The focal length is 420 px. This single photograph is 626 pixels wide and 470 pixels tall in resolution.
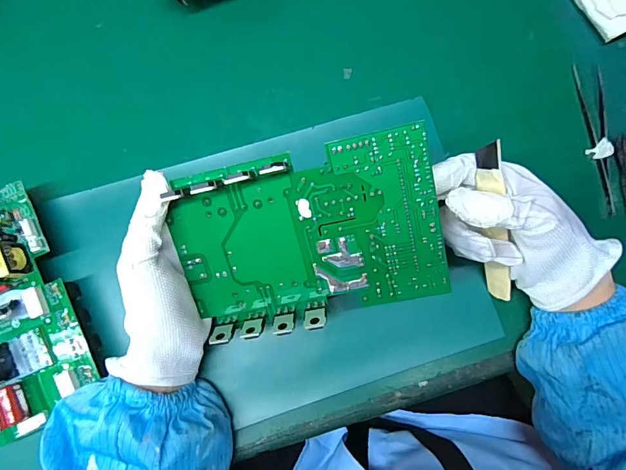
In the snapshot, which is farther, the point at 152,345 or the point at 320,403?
the point at 320,403

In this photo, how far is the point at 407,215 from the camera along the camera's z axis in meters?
0.274

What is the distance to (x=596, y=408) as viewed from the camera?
308mm

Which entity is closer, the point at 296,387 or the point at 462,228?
the point at 462,228

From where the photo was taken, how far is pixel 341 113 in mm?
368

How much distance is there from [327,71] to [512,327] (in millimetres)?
267

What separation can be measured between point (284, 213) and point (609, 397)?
0.865ft

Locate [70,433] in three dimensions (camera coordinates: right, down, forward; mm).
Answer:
(-168, 137, 292)

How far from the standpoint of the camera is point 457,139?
14.48 inches

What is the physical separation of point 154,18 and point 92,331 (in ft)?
0.912

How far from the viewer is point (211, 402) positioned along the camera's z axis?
1.043ft

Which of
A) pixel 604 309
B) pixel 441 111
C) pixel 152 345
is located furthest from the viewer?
pixel 441 111

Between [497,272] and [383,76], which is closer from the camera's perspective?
[497,272]

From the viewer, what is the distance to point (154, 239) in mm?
268

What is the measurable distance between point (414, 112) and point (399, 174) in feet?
0.414

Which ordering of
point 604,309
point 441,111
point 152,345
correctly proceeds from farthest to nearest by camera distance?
1. point 441,111
2. point 604,309
3. point 152,345

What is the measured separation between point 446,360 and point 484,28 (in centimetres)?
29.3

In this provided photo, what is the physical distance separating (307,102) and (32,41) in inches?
9.92

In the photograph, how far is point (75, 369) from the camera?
31.3 centimetres

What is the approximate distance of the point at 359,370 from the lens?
1.134 ft

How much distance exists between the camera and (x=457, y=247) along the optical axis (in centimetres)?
29.9

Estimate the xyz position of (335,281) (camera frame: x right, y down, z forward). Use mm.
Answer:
(16, 33, 297)

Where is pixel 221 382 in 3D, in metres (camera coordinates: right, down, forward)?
(-0.074, 0.118, 0.340)
